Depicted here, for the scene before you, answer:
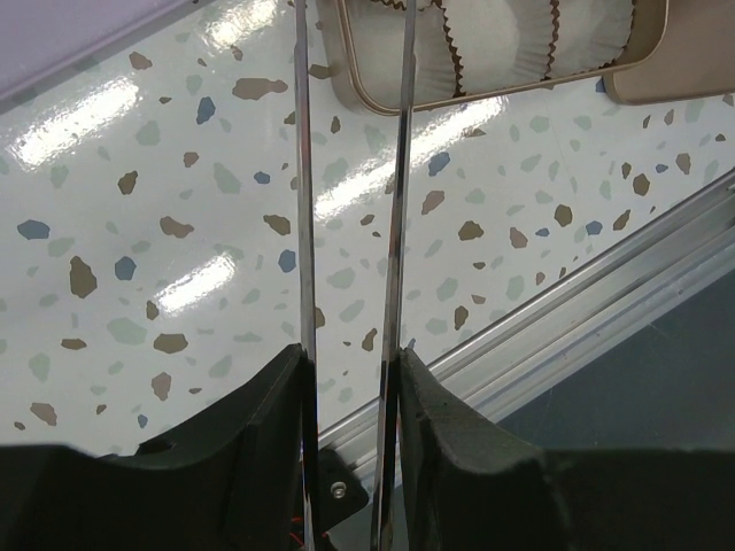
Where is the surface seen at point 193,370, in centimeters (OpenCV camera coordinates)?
(-12.7, 6.4, 31.1)

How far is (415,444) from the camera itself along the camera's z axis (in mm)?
81

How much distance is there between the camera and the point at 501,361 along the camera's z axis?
1.233 ft

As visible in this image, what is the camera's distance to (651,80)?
0.321 m

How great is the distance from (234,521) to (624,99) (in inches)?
14.32

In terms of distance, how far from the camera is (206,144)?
0.263m

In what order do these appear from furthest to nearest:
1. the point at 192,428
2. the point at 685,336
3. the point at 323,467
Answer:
1. the point at 685,336
2. the point at 323,467
3. the point at 192,428

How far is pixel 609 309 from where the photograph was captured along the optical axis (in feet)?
1.263

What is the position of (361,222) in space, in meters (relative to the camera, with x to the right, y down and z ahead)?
(-0.009, -0.039, 0.304)

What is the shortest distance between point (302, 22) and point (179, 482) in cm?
26.8

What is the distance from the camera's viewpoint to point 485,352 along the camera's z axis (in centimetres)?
36.9

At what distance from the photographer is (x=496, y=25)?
0.916 ft

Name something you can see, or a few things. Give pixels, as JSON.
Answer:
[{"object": "tin", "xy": [371, 92]}]

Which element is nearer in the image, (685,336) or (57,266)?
(57,266)

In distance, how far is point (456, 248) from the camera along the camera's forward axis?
1.082 feet

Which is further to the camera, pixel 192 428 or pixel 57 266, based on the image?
pixel 57 266

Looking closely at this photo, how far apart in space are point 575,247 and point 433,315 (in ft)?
0.419

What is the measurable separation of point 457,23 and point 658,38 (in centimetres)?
11.4
